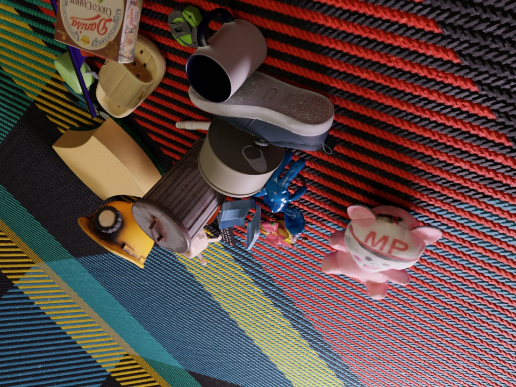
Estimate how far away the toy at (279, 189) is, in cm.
87.5
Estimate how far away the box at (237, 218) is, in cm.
97.2
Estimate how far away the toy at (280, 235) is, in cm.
99.1
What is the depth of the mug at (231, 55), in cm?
69.6
